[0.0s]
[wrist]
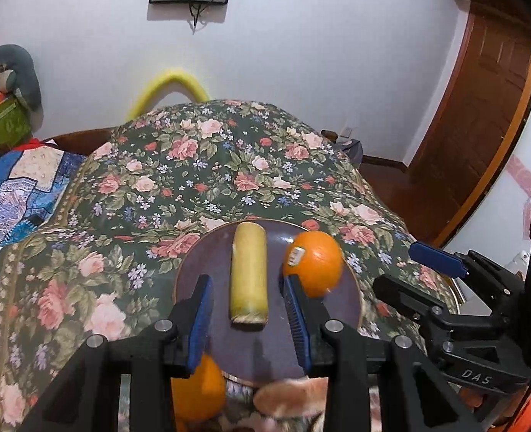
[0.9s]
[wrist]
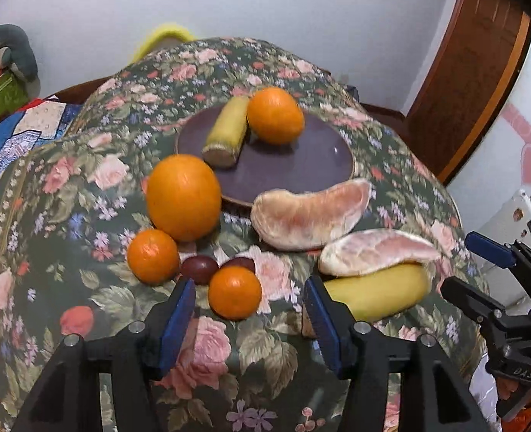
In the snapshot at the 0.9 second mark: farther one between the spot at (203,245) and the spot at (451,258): The spot at (451,258)
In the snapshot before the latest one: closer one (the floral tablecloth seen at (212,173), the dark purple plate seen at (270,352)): The dark purple plate
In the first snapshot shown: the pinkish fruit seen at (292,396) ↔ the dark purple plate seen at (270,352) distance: 55 mm
